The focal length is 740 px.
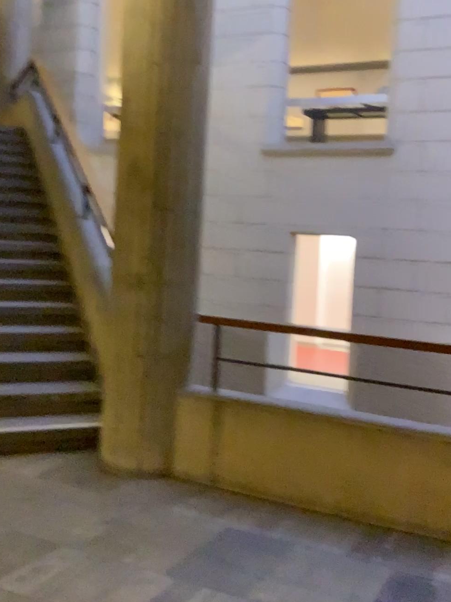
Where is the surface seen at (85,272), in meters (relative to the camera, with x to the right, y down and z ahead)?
(-0.87, -0.18, 4.57)

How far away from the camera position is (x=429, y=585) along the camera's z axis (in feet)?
10.3

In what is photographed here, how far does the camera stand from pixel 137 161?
13.6 feet

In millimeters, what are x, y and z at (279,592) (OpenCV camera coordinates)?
(214, 1142, 3026)

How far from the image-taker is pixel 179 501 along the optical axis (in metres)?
3.93

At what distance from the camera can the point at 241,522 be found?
3701 mm

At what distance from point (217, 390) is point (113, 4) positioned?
2312 mm

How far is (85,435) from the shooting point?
15.7 ft

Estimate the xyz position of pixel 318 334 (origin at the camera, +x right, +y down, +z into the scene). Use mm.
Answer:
(501, 181, 4050)

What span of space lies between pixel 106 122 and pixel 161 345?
1342 mm

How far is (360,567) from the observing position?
3275 millimetres

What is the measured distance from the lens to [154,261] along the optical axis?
13.9 ft

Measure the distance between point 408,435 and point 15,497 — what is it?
1988 mm

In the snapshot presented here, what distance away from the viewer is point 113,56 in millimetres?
4208

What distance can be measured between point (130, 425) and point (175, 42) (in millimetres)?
2211

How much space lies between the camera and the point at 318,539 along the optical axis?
11.6 ft
